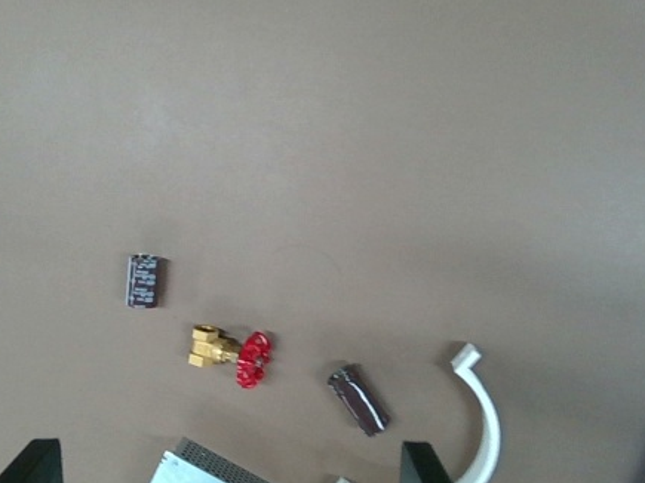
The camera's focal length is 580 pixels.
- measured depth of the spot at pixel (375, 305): 53.3 centimeters
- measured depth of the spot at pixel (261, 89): 52.0 centimeters
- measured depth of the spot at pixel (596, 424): 53.5 centimeters
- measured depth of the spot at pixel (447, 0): 50.8 centimeters
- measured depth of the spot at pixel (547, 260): 52.4 centimeters
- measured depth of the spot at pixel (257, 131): 52.3 centimeters
